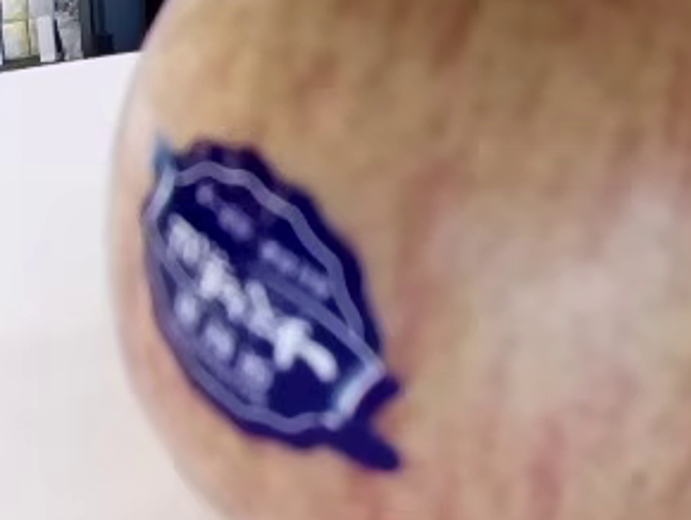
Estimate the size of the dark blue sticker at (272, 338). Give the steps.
Physical size ≈ 2.4 cm
Edge pixels: (204, 141), (311, 447)
Size in pixels = √((311 - 204)² + (447 - 141)²) = 324 px
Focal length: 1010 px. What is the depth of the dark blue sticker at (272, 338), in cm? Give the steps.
Distance from the camera = focal length × physical size / size in pixels = 1010 × 2.4 / 324 = 7.5 cm
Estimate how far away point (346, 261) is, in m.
0.07
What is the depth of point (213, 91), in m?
0.07
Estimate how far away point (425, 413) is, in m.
0.07
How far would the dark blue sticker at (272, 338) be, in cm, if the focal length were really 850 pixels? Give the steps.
Distance from the camera = focal length × physical size / size in pixels = 850 × 2.4 / 324 = 6.3 cm
